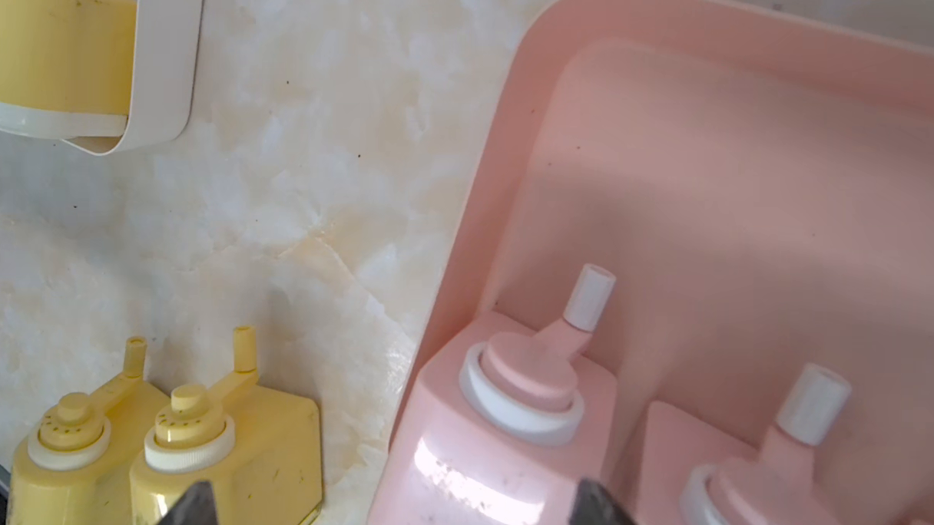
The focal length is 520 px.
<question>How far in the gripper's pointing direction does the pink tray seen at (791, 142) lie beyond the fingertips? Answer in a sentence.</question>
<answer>The fingertips would draw even with the pink tray seen at (791, 142) after a forward move of 9.2 centimetres.</answer>
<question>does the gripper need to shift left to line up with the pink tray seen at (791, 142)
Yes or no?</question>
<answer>no</answer>
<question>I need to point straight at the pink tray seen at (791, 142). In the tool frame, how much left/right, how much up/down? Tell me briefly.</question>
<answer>Go 12.2 centimetres to the right and 3.8 centimetres up.</answer>
